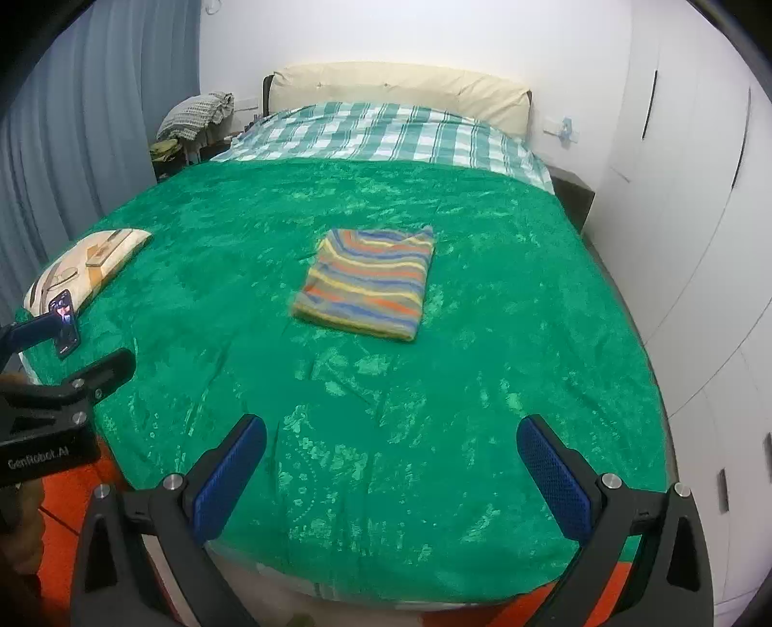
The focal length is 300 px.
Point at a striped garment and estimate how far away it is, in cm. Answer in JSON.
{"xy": [366, 282], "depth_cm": 52.3}
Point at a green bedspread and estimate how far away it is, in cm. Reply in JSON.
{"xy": [507, 337], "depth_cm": 45.9}
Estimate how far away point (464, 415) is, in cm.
36.0
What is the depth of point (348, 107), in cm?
153.4
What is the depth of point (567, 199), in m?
1.579
